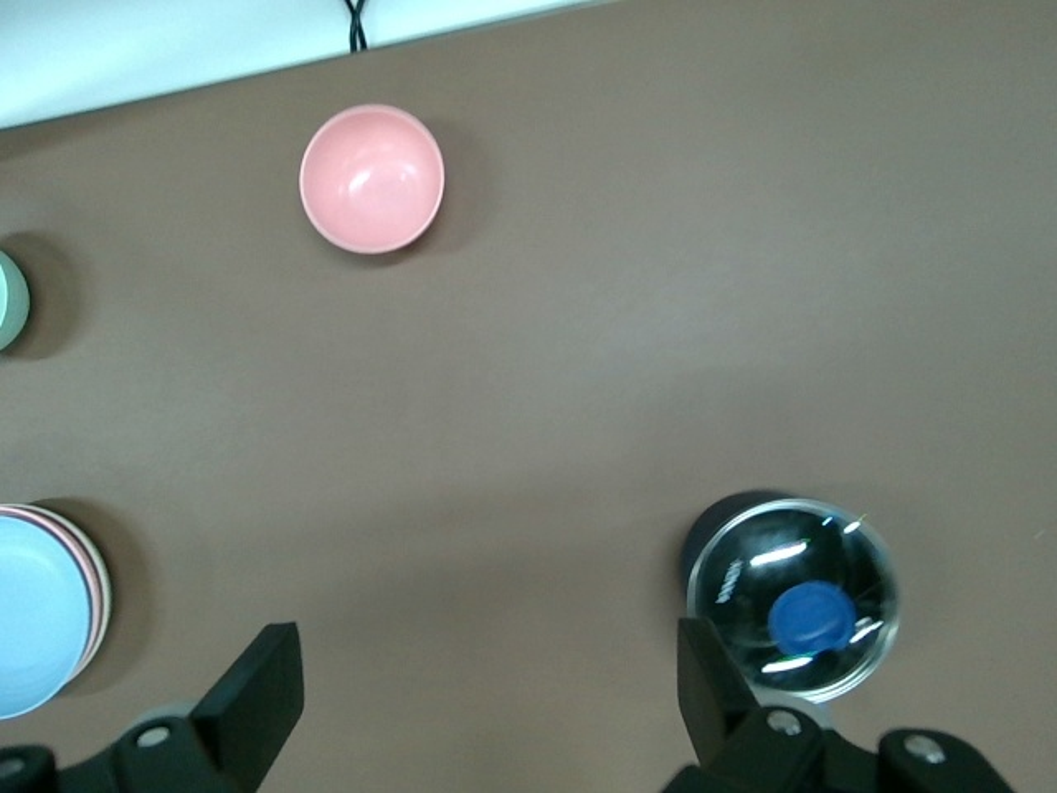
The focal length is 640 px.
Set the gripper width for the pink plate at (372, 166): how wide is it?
The physical width of the pink plate at (372, 166) comes out to 13.9 cm.

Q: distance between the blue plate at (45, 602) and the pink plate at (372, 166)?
A straight line from the blue plate at (45, 602) to the pink plate at (372, 166) would be 54.5 cm long.

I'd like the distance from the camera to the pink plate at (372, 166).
The pink plate at (372, 166) lies at roughly 64.6 cm from the camera.

